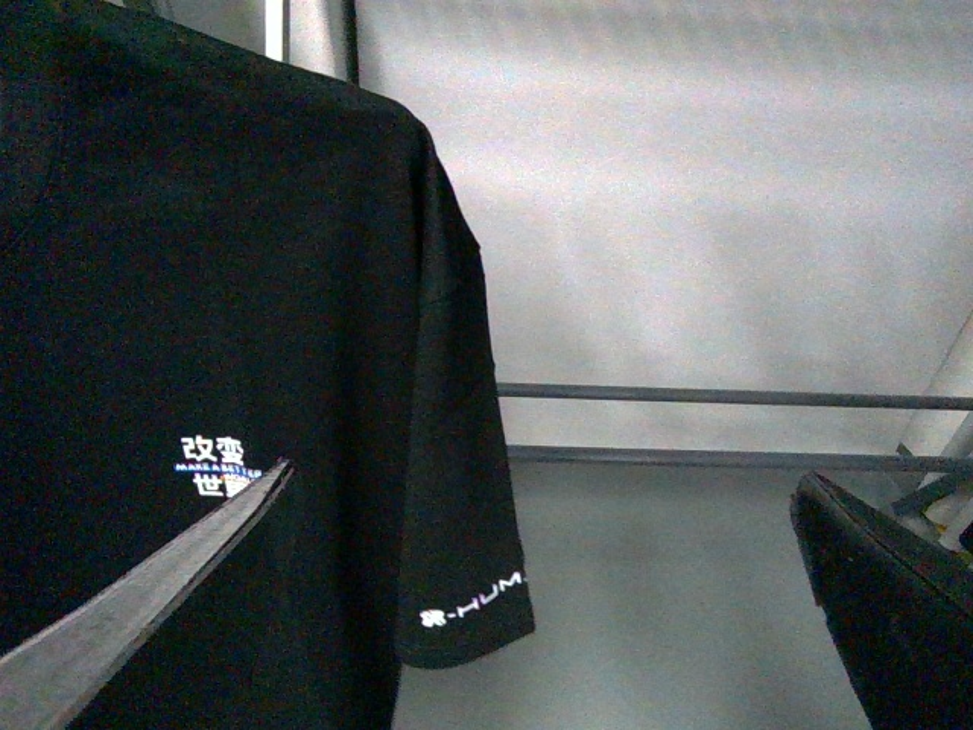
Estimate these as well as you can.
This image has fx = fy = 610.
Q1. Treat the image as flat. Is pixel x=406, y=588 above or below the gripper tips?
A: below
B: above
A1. A

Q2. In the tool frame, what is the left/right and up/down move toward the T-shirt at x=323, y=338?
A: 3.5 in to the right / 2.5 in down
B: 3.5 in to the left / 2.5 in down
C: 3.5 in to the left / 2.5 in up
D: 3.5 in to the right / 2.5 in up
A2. B

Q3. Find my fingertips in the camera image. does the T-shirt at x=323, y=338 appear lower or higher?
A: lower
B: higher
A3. B

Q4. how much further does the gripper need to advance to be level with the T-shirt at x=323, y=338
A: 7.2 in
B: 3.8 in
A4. A

